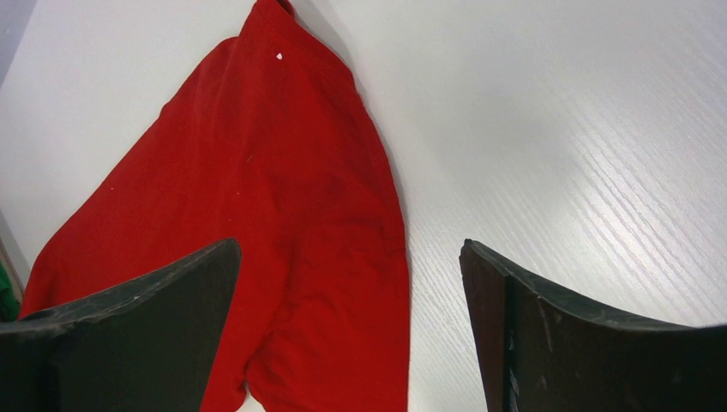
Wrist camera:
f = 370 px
**Question:** depth from camera for pixel 354,57
**Answer:** 10.5 inches.

**Question:** Quick one: pixel 149,208 or pixel 595,330, which is farther out from the camera?
**Answer:** Pixel 149,208.

**Question:** Tell me the distance from the viewpoint to pixel 609,86.
**Answer:** 8.0 inches.

**Question:** Seen from the camera, which is farther off, pixel 423,291 or pixel 171,296?
**Answer:** Pixel 423,291.

